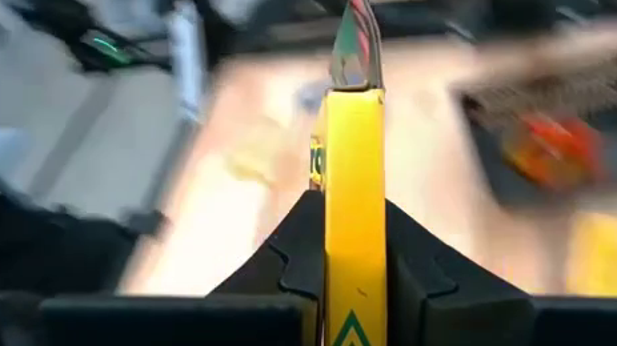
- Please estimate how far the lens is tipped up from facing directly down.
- 40 degrees
